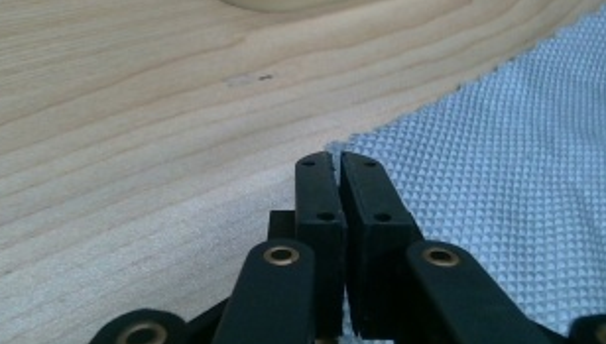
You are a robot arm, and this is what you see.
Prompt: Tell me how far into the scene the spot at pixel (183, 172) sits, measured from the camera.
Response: 4.9 inches.

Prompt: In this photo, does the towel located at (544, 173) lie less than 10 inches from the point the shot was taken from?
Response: Yes.

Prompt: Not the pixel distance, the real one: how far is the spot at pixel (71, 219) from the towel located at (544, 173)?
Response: 5.9 inches.

